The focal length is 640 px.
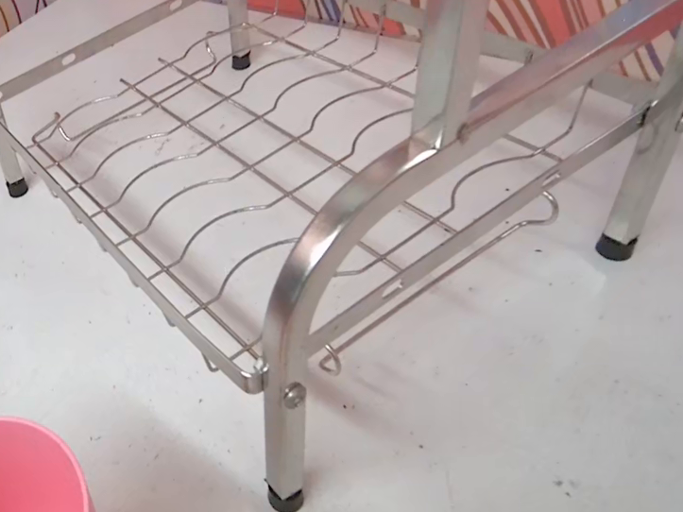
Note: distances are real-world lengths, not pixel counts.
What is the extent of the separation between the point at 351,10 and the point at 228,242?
0.317m

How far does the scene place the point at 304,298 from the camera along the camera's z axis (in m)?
0.225

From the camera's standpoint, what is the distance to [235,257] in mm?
414

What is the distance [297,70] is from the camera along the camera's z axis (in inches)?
22.54

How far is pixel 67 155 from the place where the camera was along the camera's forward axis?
48.9 cm

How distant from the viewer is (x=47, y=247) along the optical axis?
0.416 m

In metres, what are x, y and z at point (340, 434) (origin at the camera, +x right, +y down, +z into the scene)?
(-0.003, 0.083, 0.335)

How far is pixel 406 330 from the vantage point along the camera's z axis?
38.3 centimetres

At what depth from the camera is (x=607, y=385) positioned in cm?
36.8

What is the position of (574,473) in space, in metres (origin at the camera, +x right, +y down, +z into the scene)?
(0.092, 0.089, 0.334)

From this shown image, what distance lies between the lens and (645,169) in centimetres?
38.7

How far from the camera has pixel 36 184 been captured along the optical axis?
46.4cm

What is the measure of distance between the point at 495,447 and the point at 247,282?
0.152 metres

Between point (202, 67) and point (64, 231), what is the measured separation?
0.224m

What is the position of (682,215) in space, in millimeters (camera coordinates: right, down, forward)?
(172, -20, 451)

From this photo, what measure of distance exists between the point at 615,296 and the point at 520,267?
0.141ft

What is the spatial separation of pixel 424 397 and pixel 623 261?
5.47 inches
